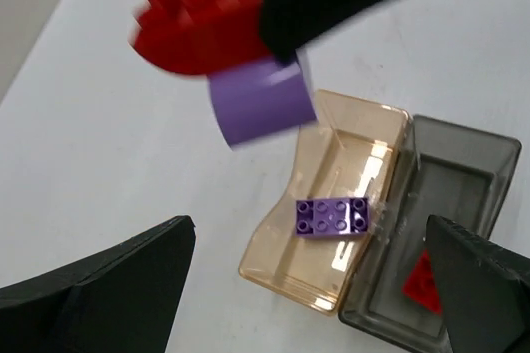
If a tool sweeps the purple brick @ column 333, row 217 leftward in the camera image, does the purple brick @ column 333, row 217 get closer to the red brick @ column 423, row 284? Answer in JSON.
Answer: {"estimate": "no"}
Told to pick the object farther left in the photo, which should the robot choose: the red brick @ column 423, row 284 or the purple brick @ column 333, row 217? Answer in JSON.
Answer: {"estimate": "the purple brick"}
